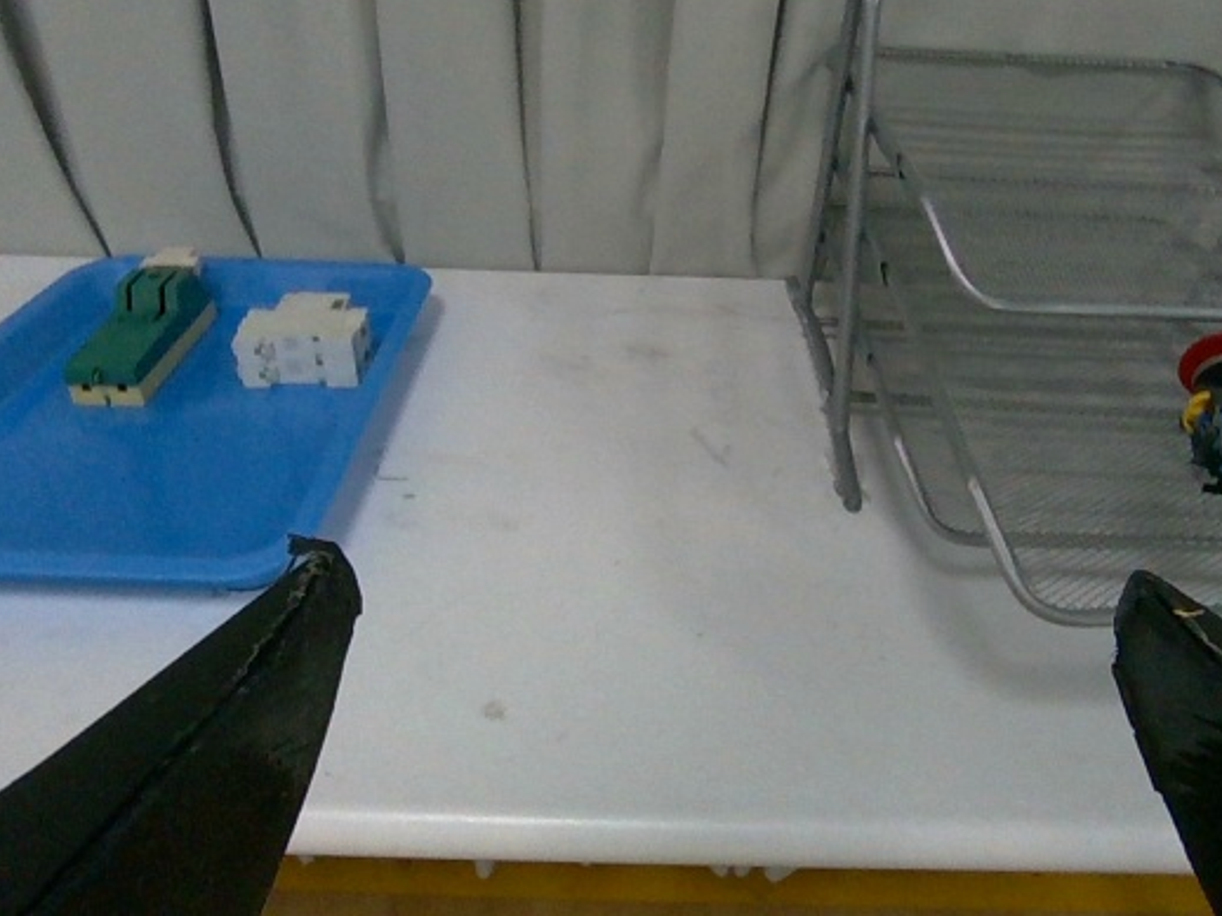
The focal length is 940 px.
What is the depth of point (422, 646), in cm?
42.5
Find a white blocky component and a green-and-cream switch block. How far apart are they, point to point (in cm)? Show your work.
White blocky component: pixel (302, 344), depth ≈ 59.1 cm
Green-and-cream switch block: pixel (137, 335), depth ≈ 59.8 cm
Difference in the image plane ≈ 10.9 cm
Depth difference = 59.8 - 59.1 = 0.7 cm
Distance = sqrt(difference in the image plane^2 + depth difference^2) = sqrt(10.9^2 + 0.7^2) = 10.9 cm
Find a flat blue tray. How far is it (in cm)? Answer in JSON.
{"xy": [24, 495], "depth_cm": 50.7}
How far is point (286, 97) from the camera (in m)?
0.665
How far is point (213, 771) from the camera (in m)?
0.073
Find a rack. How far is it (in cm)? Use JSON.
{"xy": [1013, 307], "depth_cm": 37.9}
